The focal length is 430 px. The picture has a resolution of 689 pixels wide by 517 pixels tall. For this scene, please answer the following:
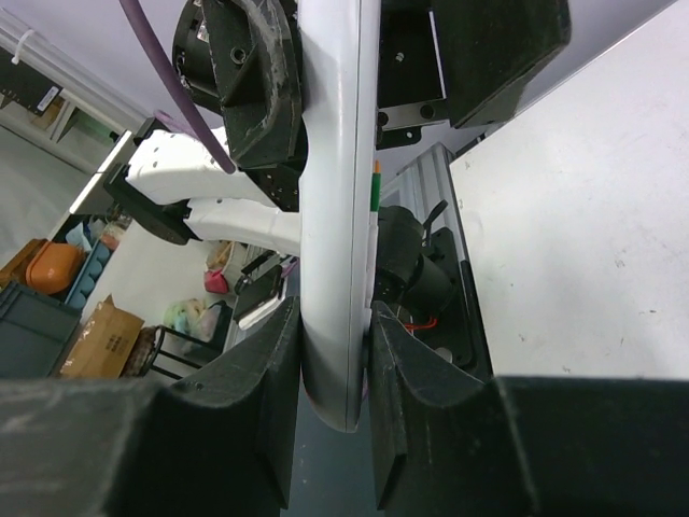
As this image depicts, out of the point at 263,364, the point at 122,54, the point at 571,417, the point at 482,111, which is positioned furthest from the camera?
the point at 122,54

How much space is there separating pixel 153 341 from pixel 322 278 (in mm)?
2104

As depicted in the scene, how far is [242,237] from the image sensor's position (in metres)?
0.483

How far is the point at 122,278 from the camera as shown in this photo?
2.377m

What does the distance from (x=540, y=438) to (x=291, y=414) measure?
0.089 metres

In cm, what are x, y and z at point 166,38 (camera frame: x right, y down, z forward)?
(-25.5, -31.7, 60.9)

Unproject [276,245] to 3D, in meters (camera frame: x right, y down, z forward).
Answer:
(-0.074, -0.013, 0.473)

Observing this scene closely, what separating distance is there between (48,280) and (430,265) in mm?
2252

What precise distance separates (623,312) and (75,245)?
9.019 ft

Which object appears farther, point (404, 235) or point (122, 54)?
point (122, 54)

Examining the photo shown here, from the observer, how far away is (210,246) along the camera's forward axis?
291.7 centimetres

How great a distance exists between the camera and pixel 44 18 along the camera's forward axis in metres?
0.622

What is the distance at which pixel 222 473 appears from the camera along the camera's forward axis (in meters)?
0.056

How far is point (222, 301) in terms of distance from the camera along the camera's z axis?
2481 millimetres

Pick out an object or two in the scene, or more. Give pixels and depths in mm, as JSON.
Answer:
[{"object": "cardboard box", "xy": [92, 329], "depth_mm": 1925}]

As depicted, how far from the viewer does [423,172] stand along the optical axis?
2.224 feet

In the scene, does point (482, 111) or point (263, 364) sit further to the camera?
point (482, 111)

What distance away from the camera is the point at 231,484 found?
60 mm
